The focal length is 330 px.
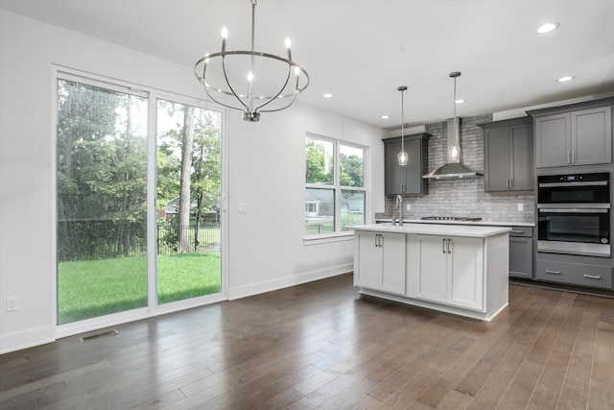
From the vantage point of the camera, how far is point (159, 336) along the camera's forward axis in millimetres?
2930

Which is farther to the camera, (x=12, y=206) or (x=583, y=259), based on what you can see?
(x=583, y=259)

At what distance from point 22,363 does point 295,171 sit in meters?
3.59

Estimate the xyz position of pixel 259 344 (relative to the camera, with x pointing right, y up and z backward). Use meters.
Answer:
(-0.40, -1.18, -2.77)

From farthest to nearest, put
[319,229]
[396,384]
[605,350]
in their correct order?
[319,229] > [605,350] > [396,384]

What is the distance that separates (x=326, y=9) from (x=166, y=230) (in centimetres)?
275

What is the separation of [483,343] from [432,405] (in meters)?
1.17

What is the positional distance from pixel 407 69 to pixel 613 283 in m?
3.70

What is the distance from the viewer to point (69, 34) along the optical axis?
9.71ft

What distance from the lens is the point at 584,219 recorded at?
168 inches

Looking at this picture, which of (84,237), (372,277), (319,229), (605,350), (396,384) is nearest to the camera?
(396,384)

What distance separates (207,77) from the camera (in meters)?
3.90

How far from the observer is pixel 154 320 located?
11.0 ft

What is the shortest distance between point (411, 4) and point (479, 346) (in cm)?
284

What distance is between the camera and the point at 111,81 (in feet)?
10.6

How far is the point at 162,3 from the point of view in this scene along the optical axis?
8.48 feet

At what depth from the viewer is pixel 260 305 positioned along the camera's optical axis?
12.6 ft

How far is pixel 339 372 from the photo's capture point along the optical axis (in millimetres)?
2305

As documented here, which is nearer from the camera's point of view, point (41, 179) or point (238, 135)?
point (41, 179)

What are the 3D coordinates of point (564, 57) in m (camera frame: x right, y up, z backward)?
(2.73, 1.57, -3.46)

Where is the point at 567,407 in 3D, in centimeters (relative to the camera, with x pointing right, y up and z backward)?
(152, -118, -190)

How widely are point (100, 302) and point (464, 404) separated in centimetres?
324

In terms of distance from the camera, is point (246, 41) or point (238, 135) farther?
point (238, 135)
